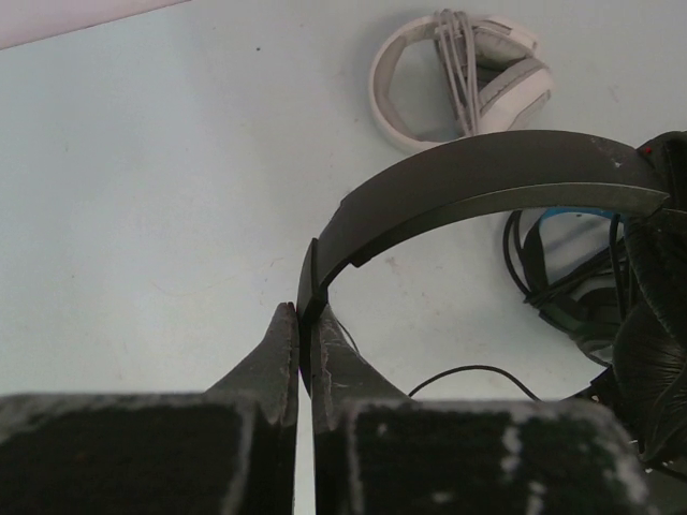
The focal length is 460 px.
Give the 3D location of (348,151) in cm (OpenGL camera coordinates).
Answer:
(0.5, 13.1, -57.6)

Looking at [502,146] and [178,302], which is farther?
[178,302]

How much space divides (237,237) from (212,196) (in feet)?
0.202

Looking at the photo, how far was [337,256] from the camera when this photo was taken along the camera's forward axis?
117 millimetres

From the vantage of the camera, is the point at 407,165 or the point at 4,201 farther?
the point at 4,201

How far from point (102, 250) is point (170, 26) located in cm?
31.9

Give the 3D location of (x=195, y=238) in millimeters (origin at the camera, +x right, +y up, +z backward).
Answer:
(-175, 22, -534)

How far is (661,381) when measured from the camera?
0.165m

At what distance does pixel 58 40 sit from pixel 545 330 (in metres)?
0.716

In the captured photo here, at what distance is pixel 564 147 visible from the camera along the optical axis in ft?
0.356

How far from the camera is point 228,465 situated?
0.033 metres

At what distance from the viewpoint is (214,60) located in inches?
23.52

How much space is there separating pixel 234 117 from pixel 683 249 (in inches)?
21.25

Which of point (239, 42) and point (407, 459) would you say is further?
point (239, 42)

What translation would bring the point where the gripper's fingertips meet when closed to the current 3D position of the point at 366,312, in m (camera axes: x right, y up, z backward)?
(0.037, -0.044, -0.376)

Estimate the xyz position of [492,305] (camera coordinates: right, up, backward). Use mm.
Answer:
(168, -54, -537)

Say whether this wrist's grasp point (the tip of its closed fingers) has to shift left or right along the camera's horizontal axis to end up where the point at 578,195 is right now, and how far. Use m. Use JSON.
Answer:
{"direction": "right", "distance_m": 0.062}

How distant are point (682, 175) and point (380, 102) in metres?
0.471

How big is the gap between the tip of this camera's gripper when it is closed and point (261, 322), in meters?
0.378

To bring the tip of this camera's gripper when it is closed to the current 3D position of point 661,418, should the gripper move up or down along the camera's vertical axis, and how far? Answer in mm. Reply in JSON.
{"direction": "down", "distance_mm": 38}

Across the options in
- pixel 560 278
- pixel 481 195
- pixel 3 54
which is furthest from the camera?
pixel 3 54

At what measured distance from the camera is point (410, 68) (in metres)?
0.611

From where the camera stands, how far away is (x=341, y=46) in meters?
0.615

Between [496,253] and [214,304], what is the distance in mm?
333

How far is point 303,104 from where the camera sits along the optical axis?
0.589 m

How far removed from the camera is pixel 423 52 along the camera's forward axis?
24.37 inches

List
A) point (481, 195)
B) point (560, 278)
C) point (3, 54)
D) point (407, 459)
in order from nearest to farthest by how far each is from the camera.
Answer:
point (407, 459), point (481, 195), point (560, 278), point (3, 54)
